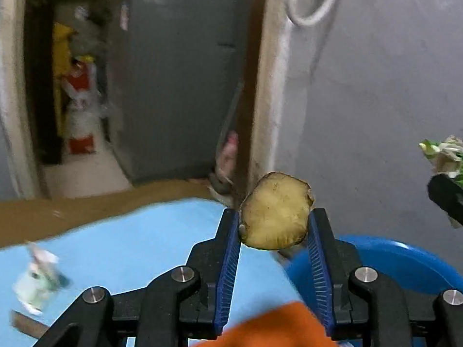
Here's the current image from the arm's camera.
Question: To pick up the brownish potato slice, how wide is it across?
Answer: 27 millimetres wide.

Question: Estimate how far from the lens the blue bin is.
Answer: Around 395 millimetres.

Question: Tell me how far into the scene the brownish potato slice sits, measured from the camera.
Answer: Somewhere near 115 millimetres.

